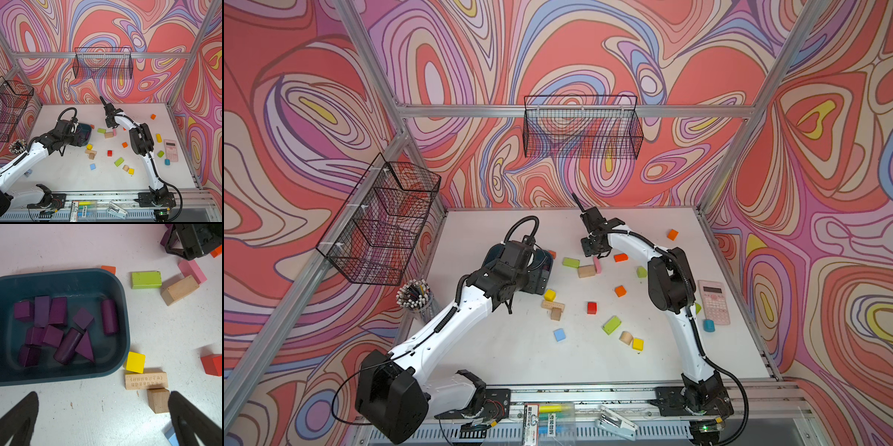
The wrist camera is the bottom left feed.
What translation, sideways and vertical only, points the jaws at the plain wooden block located at <157, 402>?
1. 88 mm right, 115 mm down 2. 88 mm right, 115 mm up 3. 88 mm left, 115 mm up 4. 88 mm left, 115 mm down
Answer: 1
Give the lateral move that would center the gripper on the yellow cube located at <135, 362>.
1. 54 mm left 2. 54 mm right
Answer: 2
After a 200 mm push forward along its pointing axis, is the end effector still shy of the printed wooden block located at <145, 380>?
1. Yes 2. No
Answer: 2
Side offset from my fingertips to the printed wooden block located at <145, 380>?
1. 75 mm left 2. 75 mm right
Answer: 2
How far back from the lens is the yellow cube located at <135, 362>?
1. 461 mm 2. 229 mm 3. 114 mm 4. 928 mm
Answer: 2
